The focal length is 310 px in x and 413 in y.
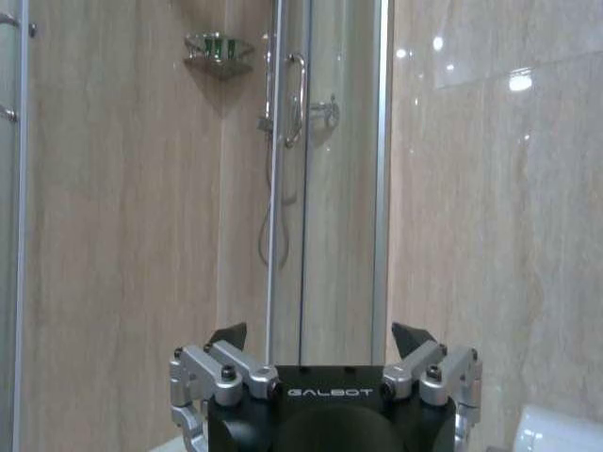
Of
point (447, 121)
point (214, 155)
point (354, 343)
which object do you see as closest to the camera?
point (447, 121)

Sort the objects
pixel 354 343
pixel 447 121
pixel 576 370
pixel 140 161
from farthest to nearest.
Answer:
pixel 140 161
pixel 354 343
pixel 447 121
pixel 576 370

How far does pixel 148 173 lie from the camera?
1.274 m

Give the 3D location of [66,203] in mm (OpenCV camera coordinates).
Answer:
(-823, -70, 1058)

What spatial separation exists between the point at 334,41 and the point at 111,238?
3.342ft

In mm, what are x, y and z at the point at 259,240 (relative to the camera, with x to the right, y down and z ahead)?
(-192, 31, 1333)

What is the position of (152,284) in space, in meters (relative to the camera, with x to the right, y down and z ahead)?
(-0.641, 0.171, 1.293)

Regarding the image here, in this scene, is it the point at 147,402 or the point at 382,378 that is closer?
the point at 382,378

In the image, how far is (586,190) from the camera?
2.284 feet

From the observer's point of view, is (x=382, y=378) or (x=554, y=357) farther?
(x=554, y=357)

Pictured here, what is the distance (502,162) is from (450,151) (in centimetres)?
13.1

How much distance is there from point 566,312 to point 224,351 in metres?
0.860

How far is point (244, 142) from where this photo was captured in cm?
142.7

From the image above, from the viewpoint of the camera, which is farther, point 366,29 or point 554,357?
point 366,29

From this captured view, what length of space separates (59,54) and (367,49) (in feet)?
3.454

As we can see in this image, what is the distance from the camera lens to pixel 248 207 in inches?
54.59

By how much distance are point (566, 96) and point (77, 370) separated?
160.2 cm

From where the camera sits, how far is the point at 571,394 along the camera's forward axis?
698mm

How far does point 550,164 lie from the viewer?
0.736 metres

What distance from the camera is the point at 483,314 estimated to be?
0.809 m

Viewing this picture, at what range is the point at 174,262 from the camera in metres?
1.365

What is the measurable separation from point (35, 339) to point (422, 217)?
126.8 centimetres

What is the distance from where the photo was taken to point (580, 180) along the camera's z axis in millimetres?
702
